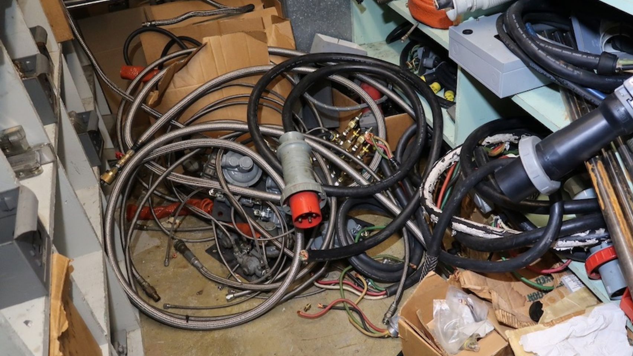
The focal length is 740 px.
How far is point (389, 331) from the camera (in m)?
1.795
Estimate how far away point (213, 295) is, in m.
1.964
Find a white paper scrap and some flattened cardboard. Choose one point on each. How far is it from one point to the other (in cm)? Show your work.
White paper scrap: at (584, 341), depth ≈ 140.6 cm
Flattened cardboard: at (218, 65), depth ≈ 202.9 cm
Offset across the image ≈ 103.6 cm
Depth offset = 202.9 − 140.6 = 62.3 cm
Straight-line distance = √(offset across the image² + depth offset²) = √(103.6² + 62.3²) = 120.9 cm
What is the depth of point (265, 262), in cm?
195.2
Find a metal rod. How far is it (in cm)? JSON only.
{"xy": [621, 238], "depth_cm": 127.5}
